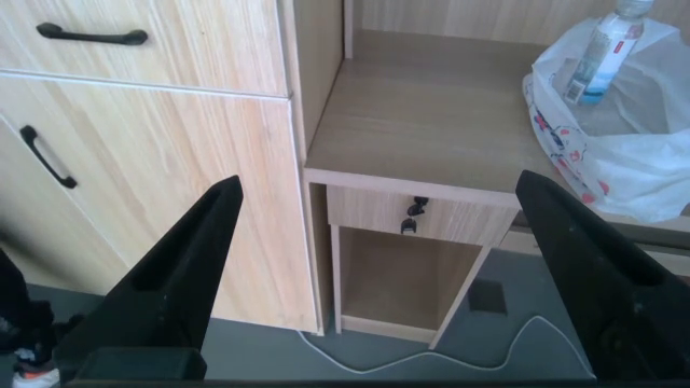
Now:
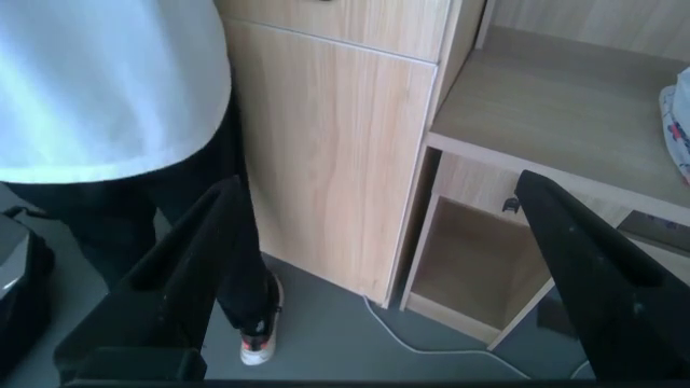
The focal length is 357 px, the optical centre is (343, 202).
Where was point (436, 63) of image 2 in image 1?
[287, 97]
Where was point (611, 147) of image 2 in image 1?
[489, 146]
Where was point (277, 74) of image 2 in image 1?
[115, 131]
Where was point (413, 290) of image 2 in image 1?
[344, 313]
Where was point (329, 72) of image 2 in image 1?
[174, 122]
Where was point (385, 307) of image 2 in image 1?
[321, 335]
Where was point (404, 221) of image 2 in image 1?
[310, 256]
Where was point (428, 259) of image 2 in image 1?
[353, 274]
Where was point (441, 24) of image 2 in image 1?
[278, 55]
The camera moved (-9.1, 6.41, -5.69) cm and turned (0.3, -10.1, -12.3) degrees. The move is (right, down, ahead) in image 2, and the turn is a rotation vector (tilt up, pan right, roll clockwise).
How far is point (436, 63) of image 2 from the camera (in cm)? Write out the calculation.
Same point in image 1: (287, 97)
Lens distortion: small
With the camera's turn undone = (287, 97) rotated by (-0.3, 10.1, 12.3) degrees = (373, 97)
Parallax in x = 373 - 436 = -63 px
Pixels from centre = 373 - 343 = 30 px
Depth = (focal length × move right - pixels from centre × move ahead) / parallax = (357 × (-9.1) - 30 × (-5.69)) / (-63) = (-3248.7 - (-170.7)) / (-63) = -3078 / (-63) = 48.9 cm
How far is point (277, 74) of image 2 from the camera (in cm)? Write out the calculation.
Same point in image 1: (115, 131)
Lens distortion: small
With the camera's turn undone = (115, 131) rotated by (-0.3, 10.1, 12.3) degrees = (213, 102)
Parallax in x = 213 - 277 = -64 px
Pixels from centre = 213 - 343 = -130 px
Depth = (focal length × move right - pixels from centre × move ahead) / parallax = (357 × (-9.1) - (-130) × (-5.69)) / (-64) = (-3248.7 - 739.7) / (-64) = -3988.4 / (-64) = 62.3 cm
